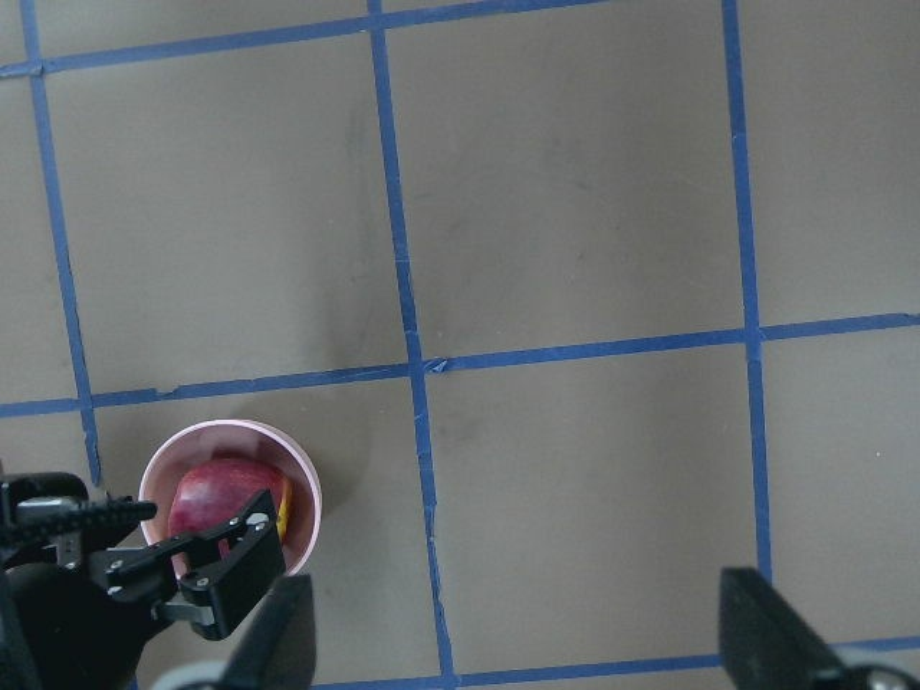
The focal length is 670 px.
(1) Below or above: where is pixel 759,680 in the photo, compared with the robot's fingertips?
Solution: below
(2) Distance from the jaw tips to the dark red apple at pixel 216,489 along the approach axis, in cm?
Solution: 25.6
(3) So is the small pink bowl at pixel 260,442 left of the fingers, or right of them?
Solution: left
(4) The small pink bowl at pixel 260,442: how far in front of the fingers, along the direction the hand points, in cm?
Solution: 29.4
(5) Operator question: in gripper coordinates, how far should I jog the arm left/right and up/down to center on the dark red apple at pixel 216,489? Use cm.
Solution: left: 17.0; down: 5.9
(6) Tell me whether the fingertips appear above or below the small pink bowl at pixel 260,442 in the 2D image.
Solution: below
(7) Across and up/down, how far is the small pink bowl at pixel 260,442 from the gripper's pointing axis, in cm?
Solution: left: 15.3; down: 3.8
